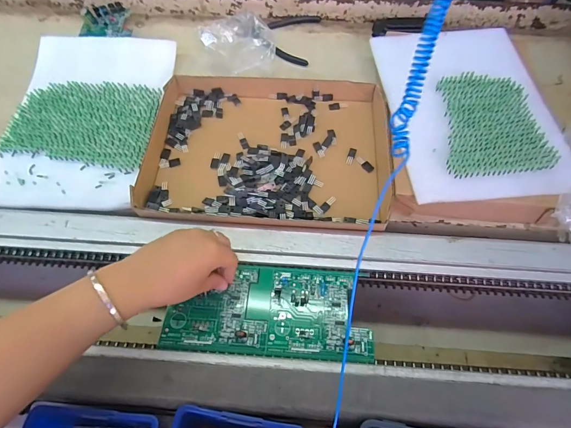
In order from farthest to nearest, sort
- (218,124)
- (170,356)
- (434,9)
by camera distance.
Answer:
(218,124) > (170,356) > (434,9)

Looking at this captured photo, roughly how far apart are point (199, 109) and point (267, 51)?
0.485ft

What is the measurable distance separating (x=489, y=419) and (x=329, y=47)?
0.559 meters

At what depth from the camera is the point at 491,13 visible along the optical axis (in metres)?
0.609

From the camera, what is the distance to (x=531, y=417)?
32.8cm

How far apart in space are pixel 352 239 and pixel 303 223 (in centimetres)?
6.3

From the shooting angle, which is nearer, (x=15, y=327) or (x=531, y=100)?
(x=15, y=327)

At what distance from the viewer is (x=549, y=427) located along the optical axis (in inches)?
12.85

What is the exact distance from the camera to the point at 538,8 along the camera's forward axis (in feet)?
1.965

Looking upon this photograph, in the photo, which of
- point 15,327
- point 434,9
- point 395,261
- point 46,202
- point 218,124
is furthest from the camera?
point 218,124

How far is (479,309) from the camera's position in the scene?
1.702 ft

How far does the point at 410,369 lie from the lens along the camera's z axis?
0.356 m

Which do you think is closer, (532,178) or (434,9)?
(434,9)

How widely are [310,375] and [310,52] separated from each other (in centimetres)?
49.5

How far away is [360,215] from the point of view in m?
0.448

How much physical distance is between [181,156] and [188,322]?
0.231m

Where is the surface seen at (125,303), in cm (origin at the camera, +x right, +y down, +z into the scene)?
(-13.1, 7.4, 29.4)

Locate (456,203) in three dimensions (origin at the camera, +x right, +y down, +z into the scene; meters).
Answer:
(0.211, -0.013, 0.438)

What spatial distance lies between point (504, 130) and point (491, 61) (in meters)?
0.118

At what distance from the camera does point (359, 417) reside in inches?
12.90

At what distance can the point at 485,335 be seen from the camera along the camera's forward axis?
485 mm

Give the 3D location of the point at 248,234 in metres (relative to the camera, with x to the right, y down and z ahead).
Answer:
(-0.044, 0.024, 0.427)

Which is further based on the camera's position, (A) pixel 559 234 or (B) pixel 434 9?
(A) pixel 559 234
